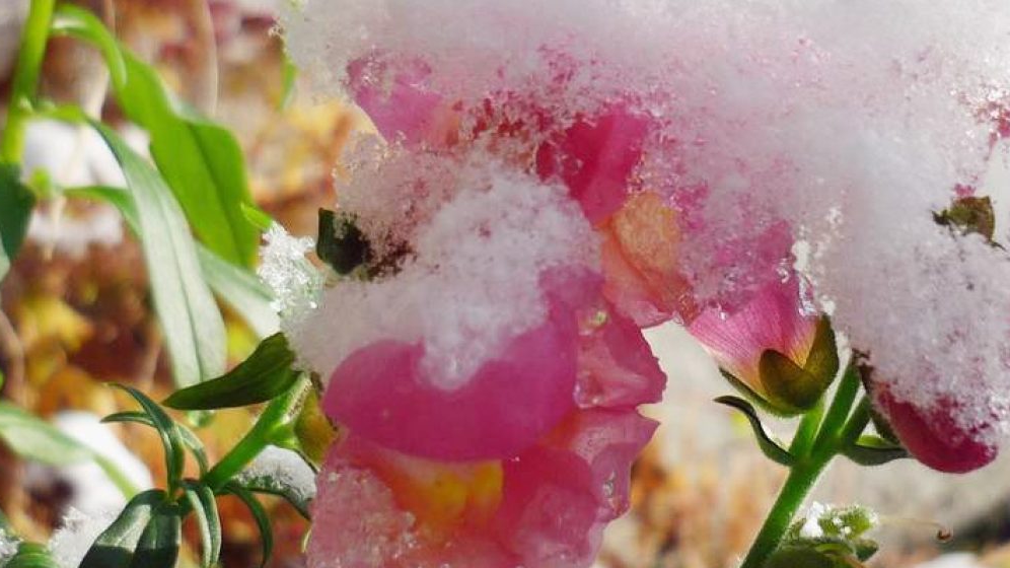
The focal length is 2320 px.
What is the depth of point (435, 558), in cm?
19.5
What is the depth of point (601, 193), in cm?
19.5
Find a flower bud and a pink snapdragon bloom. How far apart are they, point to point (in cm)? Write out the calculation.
Flower bud: at (773, 349), depth ≈ 20.8 cm
Pink snapdragon bloom: at (483, 466), depth ≈ 19.3 cm
Difference across the image ≈ 2.7 cm
Depth difference = 20.8 − 19.3 = 1.5 cm
Total distance = √(difference across the image² + depth difference²) = √(2.7² + 1.5²) = 3.1 cm
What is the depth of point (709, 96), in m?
0.195
